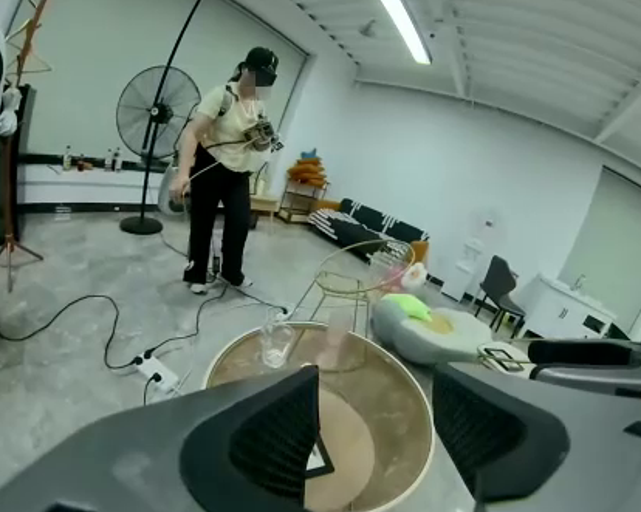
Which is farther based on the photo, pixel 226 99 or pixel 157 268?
pixel 157 268

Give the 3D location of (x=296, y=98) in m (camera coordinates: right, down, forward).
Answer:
(-0.416, -2.216, 2.992)

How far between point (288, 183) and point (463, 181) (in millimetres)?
2542

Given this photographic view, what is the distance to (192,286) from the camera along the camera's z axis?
4.742 feet

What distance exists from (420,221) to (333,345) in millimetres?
2798

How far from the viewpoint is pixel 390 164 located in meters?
3.24

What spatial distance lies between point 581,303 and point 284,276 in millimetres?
3123

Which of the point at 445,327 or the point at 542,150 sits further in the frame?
the point at 542,150

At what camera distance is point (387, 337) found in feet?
4.50

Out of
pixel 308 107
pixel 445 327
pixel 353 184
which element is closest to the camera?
pixel 445 327

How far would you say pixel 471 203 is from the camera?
2.60 meters

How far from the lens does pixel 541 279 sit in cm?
198.1

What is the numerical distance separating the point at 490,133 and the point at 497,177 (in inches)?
24.04

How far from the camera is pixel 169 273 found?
5.064 feet

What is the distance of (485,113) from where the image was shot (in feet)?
7.63

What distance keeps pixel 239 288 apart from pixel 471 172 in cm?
298.6

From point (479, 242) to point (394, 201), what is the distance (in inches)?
53.61

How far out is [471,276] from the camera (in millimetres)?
2464

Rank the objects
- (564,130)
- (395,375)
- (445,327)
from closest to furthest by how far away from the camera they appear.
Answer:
(395,375), (445,327), (564,130)

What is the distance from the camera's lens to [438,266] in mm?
2946

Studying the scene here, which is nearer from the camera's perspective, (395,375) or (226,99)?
(395,375)

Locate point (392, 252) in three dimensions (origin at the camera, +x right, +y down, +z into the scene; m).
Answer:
(0.882, -0.038, 2.788)

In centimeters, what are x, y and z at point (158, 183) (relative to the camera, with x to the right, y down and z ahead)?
(-178.1, -76.9, 234.5)
